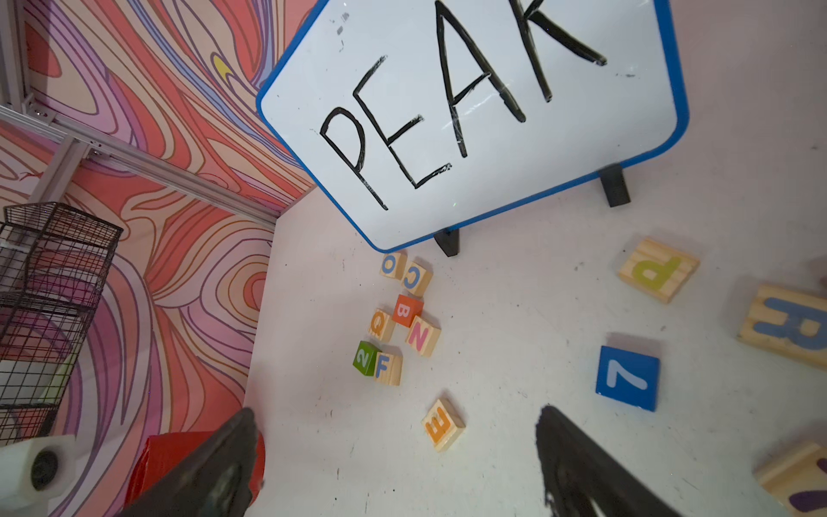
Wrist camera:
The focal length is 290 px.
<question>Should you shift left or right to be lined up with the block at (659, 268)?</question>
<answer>Right</answer>
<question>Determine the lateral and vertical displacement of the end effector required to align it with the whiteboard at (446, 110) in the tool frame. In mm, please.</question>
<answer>Right: 35 mm, up: 83 mm</answer>
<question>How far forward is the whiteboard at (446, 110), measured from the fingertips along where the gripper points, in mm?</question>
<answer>Approx. 195 mm</answer>
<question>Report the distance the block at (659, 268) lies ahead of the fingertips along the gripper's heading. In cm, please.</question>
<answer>Approx. 10.6 cm</answer>
